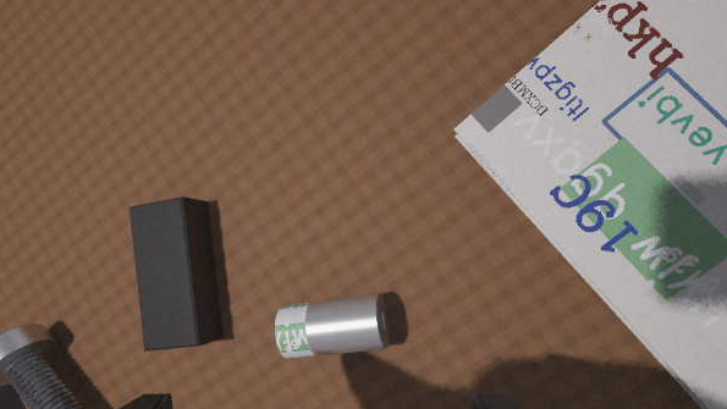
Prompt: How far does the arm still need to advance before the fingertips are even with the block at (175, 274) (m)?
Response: Something like 0.091m.

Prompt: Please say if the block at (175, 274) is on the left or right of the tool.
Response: Confirmed: left.

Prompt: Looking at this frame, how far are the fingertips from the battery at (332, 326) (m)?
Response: approx 0.063m

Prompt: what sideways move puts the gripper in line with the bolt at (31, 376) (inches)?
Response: For the bolt at (31, 376): 6.7in left.

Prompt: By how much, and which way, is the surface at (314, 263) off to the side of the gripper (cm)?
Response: My estimate is 1.1cm left.

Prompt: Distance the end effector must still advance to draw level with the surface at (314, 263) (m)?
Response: The surface at (314, 263) is 0.099m ahead.

